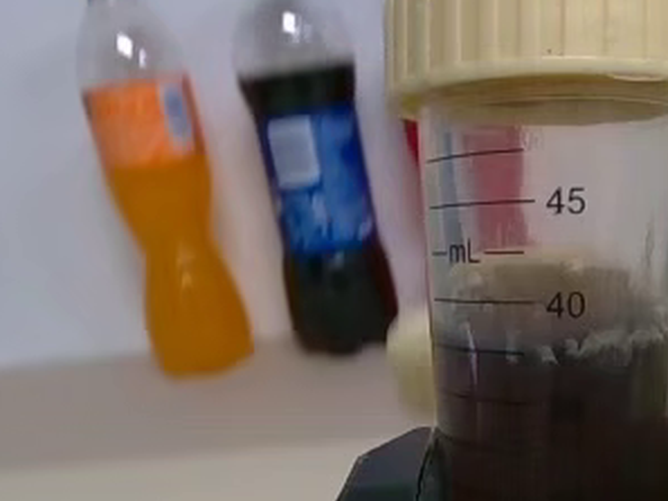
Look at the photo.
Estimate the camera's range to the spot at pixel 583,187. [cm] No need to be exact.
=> 8 centimeters
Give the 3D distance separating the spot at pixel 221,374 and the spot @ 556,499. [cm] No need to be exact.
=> 50 centimeters
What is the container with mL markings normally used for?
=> It is normally used for holding and measuring liquid samples.
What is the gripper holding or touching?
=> It appears to be holding or touching a clear graduated tube with a cream-coloured cap.
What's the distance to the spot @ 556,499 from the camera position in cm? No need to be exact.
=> 8 centimeters
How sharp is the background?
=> Blurry and out of focus
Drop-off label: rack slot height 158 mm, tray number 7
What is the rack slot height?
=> The rack slot height is 158 mm.
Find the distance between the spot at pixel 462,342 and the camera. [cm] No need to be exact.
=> 8 centimeters
